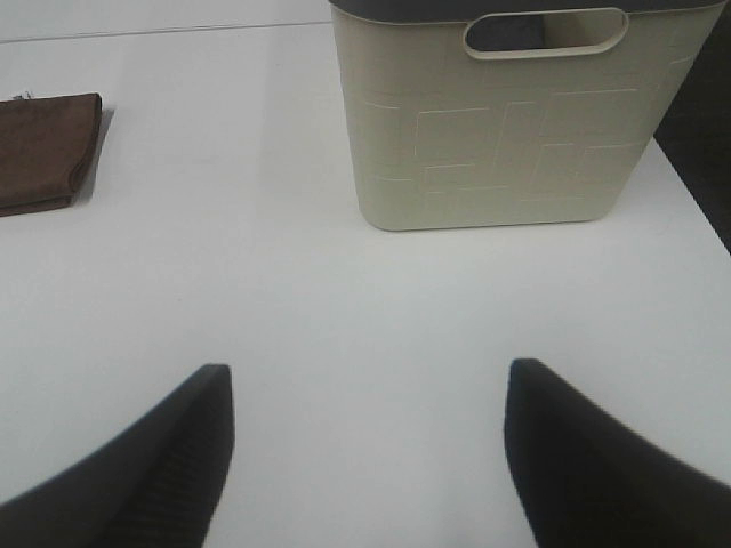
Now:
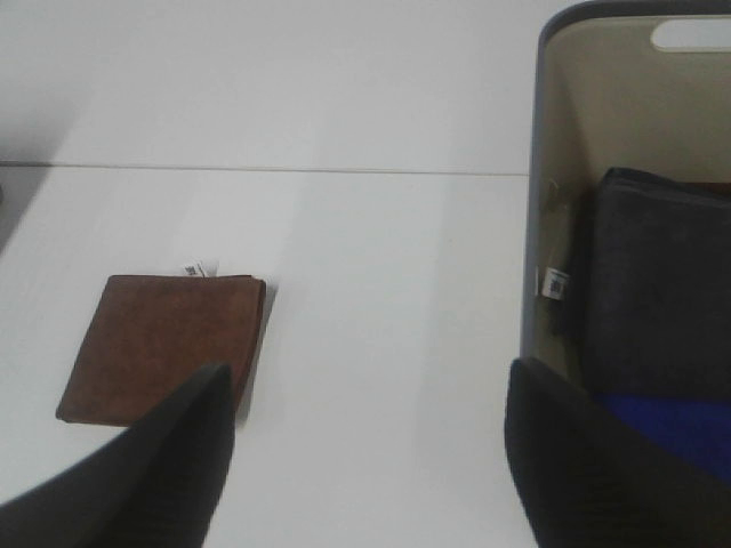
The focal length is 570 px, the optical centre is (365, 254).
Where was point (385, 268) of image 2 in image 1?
[221, 86]
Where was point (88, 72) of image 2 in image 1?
out of view
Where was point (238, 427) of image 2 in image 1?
[81, 205]
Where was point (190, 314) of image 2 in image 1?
[21, 126]
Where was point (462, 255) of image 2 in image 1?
[291, 71]
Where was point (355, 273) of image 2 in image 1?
[193, 92]
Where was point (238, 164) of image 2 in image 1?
[64, 29]
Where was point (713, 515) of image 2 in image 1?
on the gripper
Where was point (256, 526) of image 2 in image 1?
[110, 270]
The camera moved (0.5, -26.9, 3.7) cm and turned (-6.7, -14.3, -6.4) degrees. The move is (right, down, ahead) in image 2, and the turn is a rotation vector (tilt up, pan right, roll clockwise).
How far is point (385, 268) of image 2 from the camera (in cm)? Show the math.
Same point in image 1: (221, 86)
Lens distortion: small
Without the rotation = (221, 86) rotated by (6.7, 14.3, 6.4) degrees = (387, 9)
Shift in y = 9 - 268 = -259 px
Pixels from centre = 9 - 254 = -245 px
Depth = (focal length * move down - pixels from centre * move ahead) / shift = (570 * (-26.9) - (-245) * 3.7) / (-259) = (-15333 - (-906.5)) / (-259) = -14426.5 / (-259) = 55.7 cm
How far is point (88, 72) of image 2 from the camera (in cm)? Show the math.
Same point in image 1: out of view, so can't triangulate
Depth by eye ~ 79.9 cm
